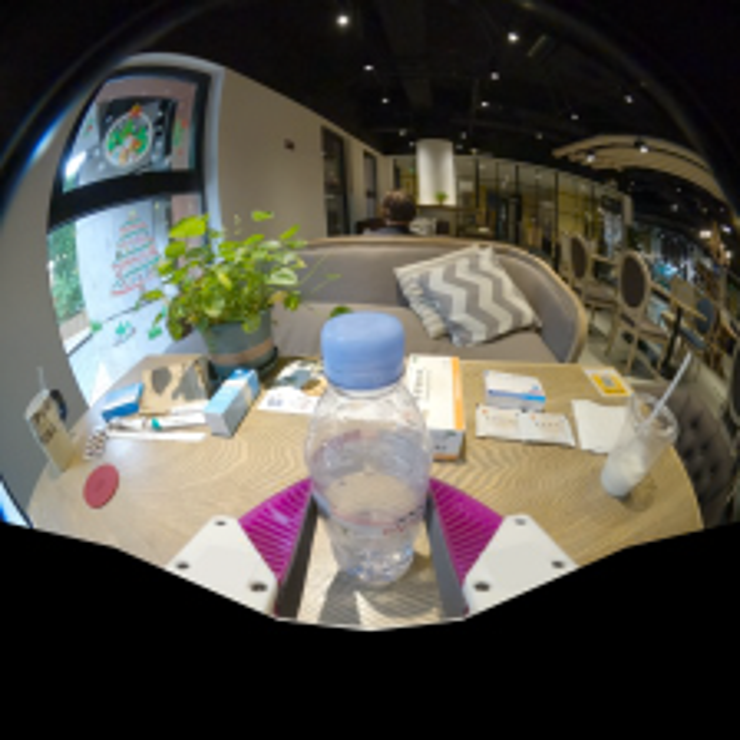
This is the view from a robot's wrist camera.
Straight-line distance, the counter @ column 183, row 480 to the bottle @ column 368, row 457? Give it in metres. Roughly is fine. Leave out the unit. 0.31
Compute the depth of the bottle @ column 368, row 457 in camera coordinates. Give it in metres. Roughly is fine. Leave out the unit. 0.11
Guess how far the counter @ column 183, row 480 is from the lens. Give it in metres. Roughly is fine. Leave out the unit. 0.28
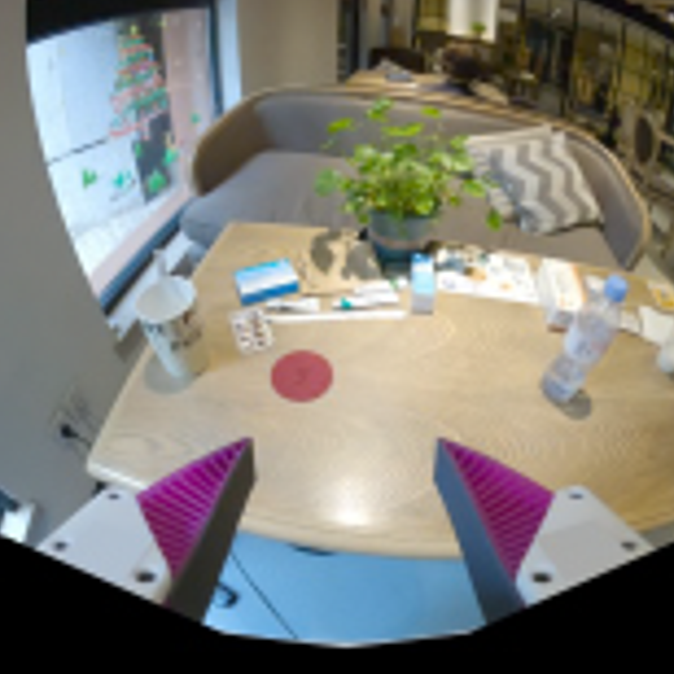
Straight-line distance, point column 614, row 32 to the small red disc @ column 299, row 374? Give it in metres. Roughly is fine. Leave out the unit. 6.65
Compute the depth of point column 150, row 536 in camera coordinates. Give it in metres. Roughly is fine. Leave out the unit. 0.08
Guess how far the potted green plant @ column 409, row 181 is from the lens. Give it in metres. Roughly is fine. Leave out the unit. 0.59
